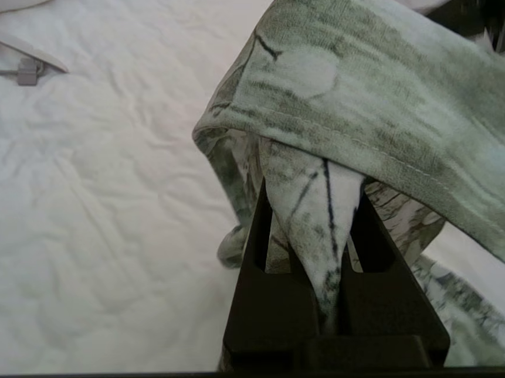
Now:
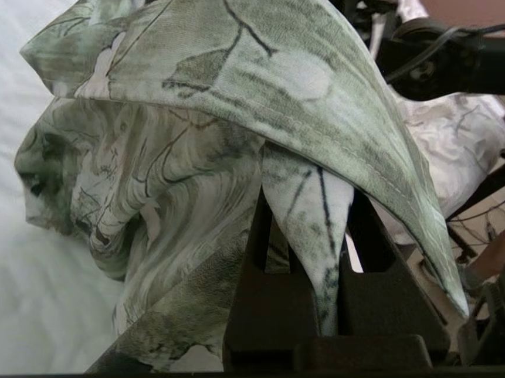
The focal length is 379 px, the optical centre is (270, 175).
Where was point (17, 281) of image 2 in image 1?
[219, 283]
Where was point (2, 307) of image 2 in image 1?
[212, 305]
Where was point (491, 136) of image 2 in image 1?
out of view
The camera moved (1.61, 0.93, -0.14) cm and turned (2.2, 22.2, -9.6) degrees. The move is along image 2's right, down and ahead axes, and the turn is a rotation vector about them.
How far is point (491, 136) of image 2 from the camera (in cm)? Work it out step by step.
In image 1: out of view, so can't triangulate
Depth ~ 132.1 cm
